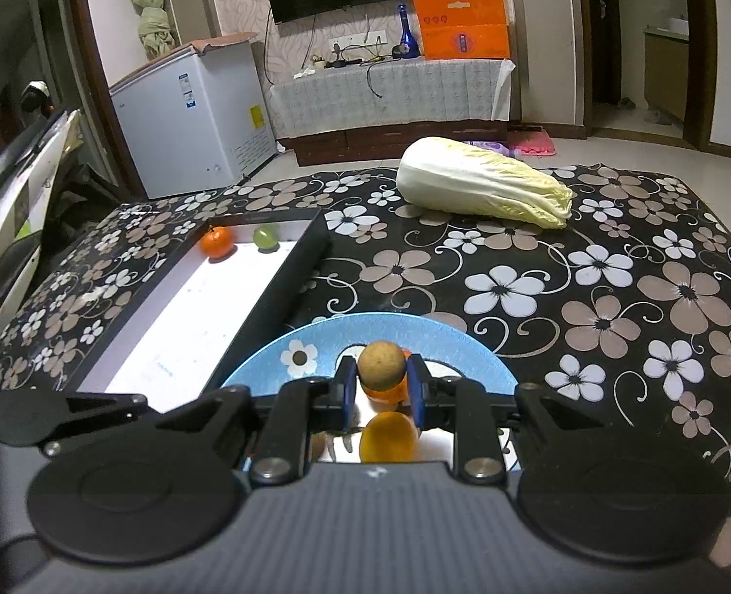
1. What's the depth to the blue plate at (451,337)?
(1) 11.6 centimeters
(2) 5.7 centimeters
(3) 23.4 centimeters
(3)
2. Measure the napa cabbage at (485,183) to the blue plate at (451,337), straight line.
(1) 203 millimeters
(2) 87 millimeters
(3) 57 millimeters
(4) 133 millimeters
(1)
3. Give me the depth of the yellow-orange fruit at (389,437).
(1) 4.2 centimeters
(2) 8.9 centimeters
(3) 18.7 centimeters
(3)
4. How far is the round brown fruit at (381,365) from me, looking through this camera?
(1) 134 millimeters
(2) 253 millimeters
(1)
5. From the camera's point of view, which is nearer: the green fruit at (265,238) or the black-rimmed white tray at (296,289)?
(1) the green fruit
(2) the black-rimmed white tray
(2)
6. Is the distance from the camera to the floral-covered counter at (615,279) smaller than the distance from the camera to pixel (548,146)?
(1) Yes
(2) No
(1)
